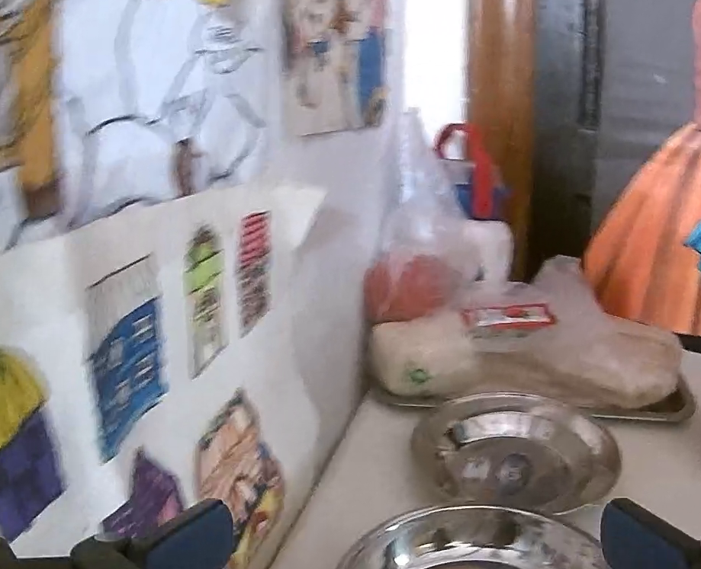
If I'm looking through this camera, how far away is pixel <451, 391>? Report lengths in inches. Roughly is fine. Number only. 19
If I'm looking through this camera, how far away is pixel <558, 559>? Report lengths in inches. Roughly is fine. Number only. 11
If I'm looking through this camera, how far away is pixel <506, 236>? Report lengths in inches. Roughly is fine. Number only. 23
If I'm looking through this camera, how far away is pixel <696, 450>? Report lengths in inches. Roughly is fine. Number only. 16
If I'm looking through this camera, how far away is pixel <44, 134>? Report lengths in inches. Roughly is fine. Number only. 6
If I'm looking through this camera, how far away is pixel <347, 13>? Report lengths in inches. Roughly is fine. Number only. 16
